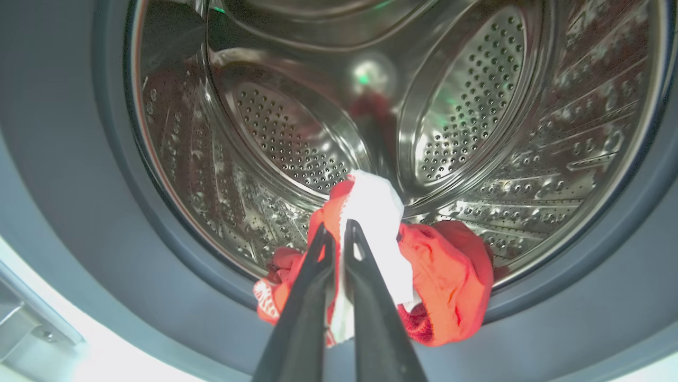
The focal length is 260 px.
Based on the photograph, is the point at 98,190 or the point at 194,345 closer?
the point at 98,190

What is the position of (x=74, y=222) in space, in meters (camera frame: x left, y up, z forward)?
(0.128, -0.018, 0.118)

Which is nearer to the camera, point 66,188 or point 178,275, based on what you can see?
point 66,188

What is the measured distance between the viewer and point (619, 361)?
12.3cm

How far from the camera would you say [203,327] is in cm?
18.8

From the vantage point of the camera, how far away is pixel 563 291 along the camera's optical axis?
0.156 metres

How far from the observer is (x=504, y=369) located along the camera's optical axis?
6.69 inches

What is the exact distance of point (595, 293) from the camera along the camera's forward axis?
137 millimetres

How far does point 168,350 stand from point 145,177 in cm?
11.4

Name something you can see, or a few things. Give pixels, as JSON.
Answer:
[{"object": "washing machine", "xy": [286, 138]}]

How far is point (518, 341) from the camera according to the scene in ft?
0.560

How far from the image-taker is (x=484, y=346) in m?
0.188

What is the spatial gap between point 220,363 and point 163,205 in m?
0.123

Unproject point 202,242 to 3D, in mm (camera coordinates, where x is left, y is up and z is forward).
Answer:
(123, -52, 228)

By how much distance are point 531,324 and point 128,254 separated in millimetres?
263

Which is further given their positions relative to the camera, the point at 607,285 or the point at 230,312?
the point at 230,312

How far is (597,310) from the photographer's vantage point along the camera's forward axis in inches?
5.25
